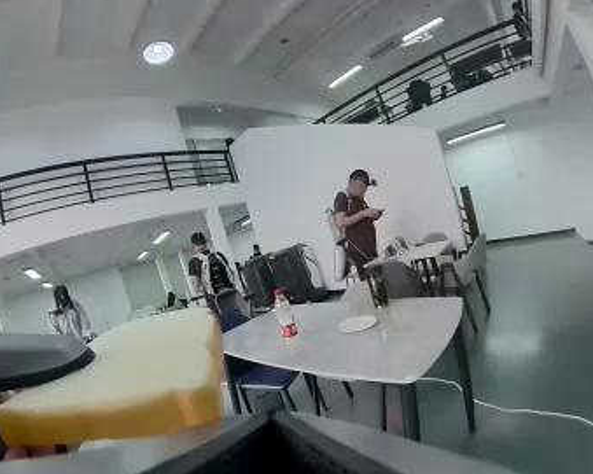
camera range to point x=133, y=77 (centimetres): 444.0
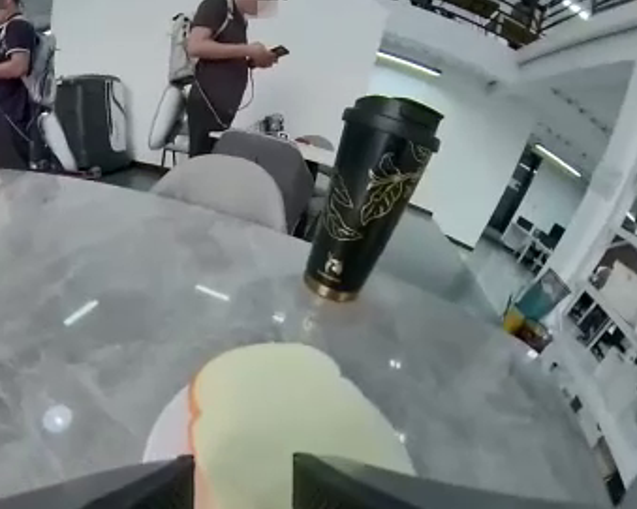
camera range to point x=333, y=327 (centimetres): 25.1
